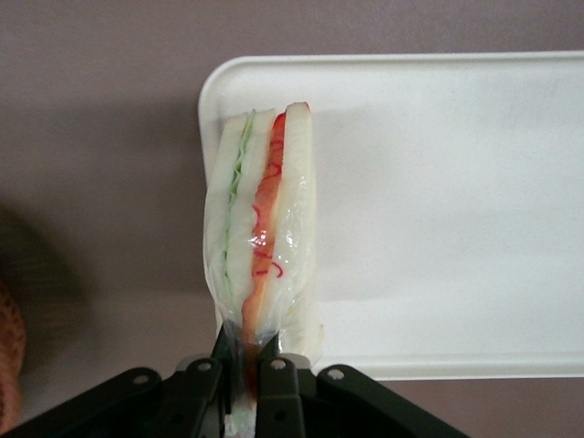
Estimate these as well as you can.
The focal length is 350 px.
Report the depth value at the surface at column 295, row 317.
5.9 inches
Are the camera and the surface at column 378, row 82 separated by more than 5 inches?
yes
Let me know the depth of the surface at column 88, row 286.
11.5 inches
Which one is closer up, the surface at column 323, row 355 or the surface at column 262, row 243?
the surface at column 262, row 243
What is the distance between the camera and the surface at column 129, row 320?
12.1 inches
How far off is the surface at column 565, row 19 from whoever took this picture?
8.5 inches
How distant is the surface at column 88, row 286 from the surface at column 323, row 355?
8.3 inches
